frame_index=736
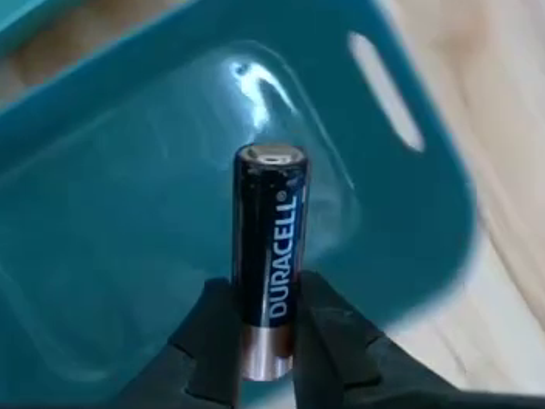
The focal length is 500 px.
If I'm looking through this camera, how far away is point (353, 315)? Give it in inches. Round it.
About 3 in
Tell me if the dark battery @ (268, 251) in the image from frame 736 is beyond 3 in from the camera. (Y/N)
Y
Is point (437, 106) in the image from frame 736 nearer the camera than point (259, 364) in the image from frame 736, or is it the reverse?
Point (259, 364) in the image from frame 736
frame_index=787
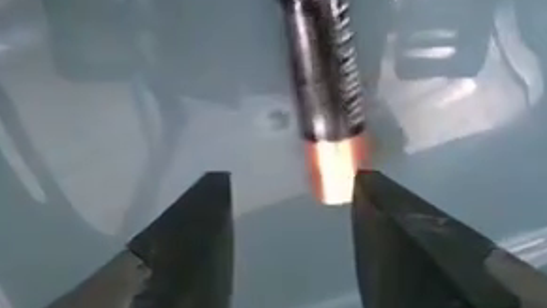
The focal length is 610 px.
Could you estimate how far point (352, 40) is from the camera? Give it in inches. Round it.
About 5 in
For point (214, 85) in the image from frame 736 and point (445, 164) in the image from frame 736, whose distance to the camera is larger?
Point (214, 85) in the image from frame 736
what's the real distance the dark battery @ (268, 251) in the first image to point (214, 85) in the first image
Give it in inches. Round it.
About 6 in
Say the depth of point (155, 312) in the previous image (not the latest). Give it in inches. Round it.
About 9 in
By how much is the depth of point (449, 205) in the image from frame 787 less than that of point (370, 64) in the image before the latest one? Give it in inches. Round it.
4 in
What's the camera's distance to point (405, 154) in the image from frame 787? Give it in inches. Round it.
About 6 in
